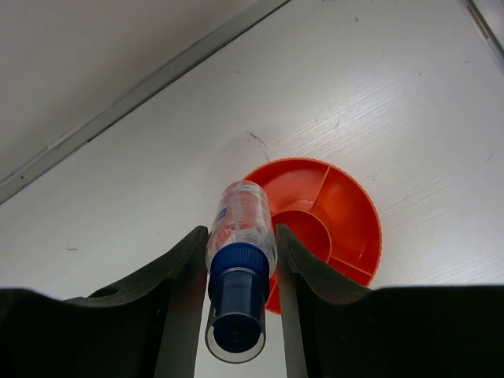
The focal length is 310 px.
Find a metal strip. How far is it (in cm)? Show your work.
Location: (142, 90)
Edges: (134, 85), (145, 102)
Size in pixels = sqrt((145 - 134)^2 + (102 - 85)^2) = 20 px
Real size ≈ 2.8 cm
Depth = focal length * real size / size in pixels = 310 * 2.8 / 20 = 43.4 cm
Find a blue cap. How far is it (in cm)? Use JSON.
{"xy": [239, 258], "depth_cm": 11.9}
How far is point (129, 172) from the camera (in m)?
0.425
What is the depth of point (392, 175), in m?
0.351
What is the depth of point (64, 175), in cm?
44.9
